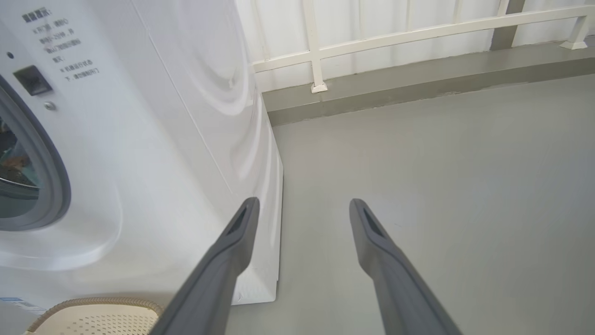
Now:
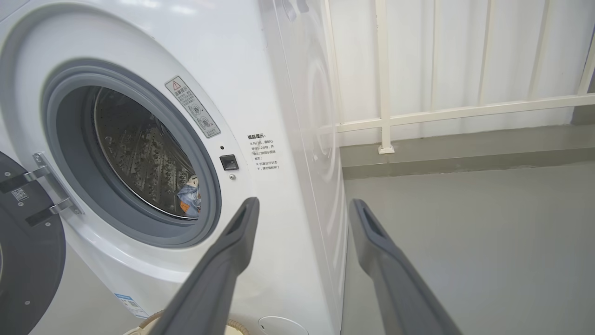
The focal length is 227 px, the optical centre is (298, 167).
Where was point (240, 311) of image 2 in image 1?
[149, 287]
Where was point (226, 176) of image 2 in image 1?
[39, 106]
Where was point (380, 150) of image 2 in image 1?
[313, 89]
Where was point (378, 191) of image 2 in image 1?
[314, 133]
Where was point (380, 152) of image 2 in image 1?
[313, 91]
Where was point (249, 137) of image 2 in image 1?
[25, 18]
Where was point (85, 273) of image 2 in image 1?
out of view
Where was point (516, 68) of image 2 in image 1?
out of view
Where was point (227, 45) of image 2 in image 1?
out of view
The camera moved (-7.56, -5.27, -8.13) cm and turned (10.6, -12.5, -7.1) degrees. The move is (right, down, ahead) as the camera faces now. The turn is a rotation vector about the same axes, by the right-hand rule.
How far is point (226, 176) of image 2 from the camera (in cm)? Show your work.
Same point in image 1: (39, 106)
Lens distortion: too large to triangulate
Depth ≈ 32.5 cm
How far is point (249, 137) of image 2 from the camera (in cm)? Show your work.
Same point in image 1: (25, 18)
Lens distortion: too large to triangulate
Depth ≈ 26.6 cm
